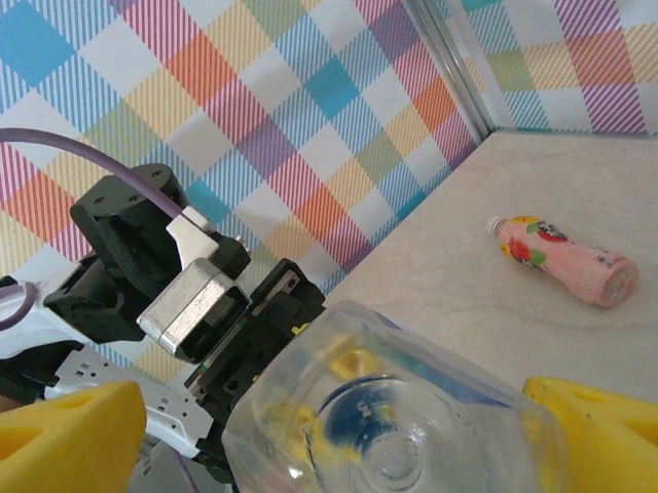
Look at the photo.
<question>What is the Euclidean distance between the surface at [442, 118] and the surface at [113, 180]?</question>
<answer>79 cm</answer>
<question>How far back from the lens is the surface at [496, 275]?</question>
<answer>60 cm</answer>
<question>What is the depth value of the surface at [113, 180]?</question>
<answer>26 cm</answer>
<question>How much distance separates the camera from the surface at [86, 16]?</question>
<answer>61 cm</answer>
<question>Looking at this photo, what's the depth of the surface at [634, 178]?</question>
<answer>57 cm</answer>
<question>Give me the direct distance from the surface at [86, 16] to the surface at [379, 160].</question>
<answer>57 cm</answer>
